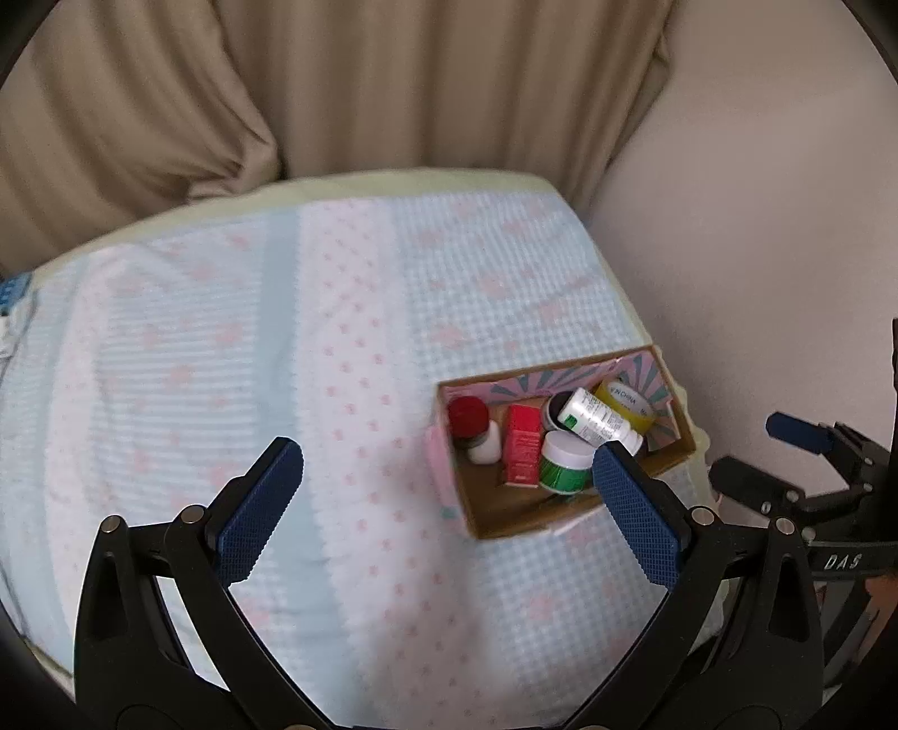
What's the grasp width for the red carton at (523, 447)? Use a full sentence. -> The true width of the red carton at (523, 447) is 0.046 metres.
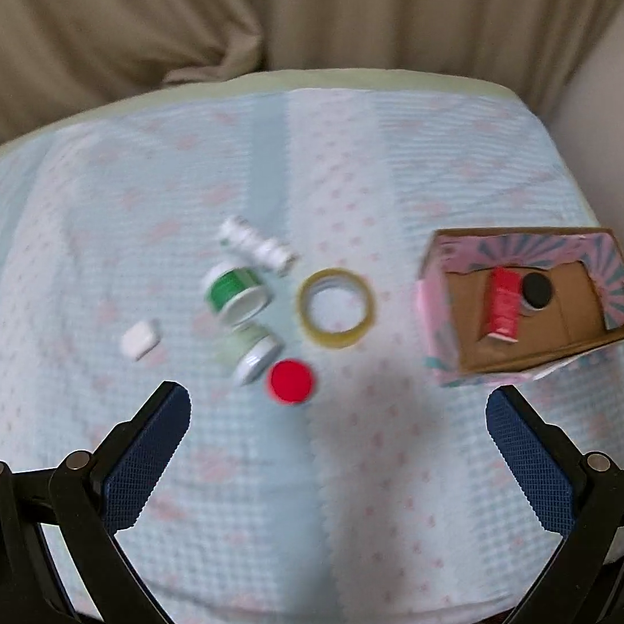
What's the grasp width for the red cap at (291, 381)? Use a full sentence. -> The true width of the red cap at (291, 381) is 0.056 metres.
